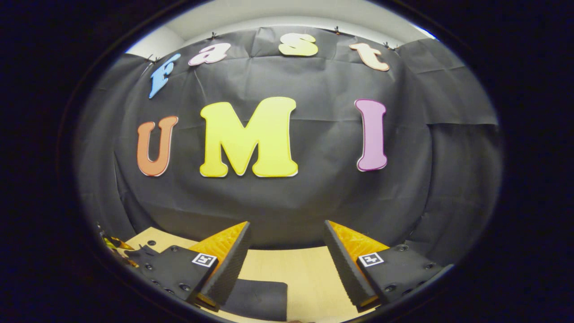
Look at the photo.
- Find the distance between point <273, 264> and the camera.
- 405 millimeters
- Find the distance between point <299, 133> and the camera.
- 493 millimeters
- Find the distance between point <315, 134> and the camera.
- 492 millimeters
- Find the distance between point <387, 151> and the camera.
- 481 millimeters
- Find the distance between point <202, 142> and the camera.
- 492 millimeters
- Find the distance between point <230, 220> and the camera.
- 489 millimeters
